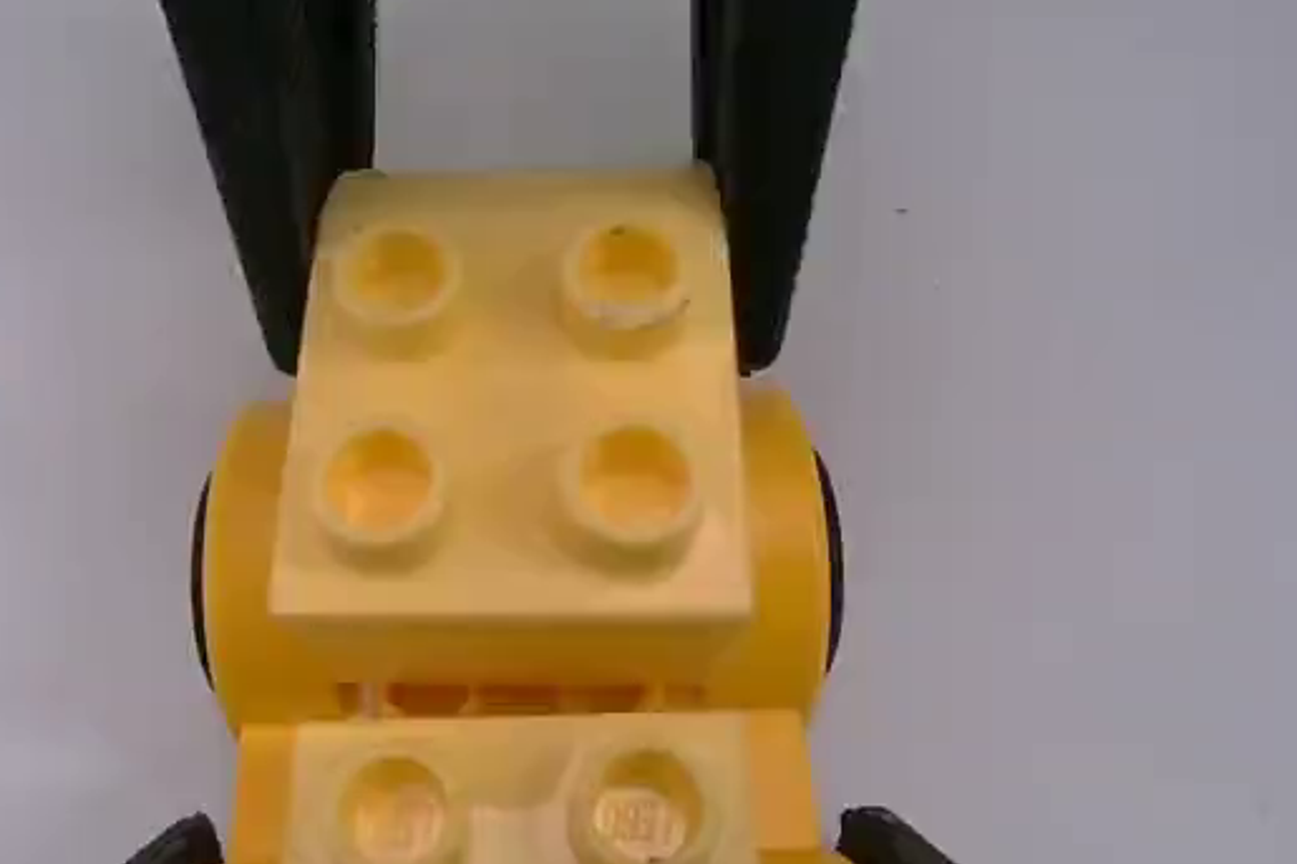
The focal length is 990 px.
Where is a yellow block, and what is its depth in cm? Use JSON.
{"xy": [512, 500], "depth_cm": 6.6}
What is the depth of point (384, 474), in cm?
6.9
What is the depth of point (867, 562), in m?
0.12
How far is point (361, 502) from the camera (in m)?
0.07
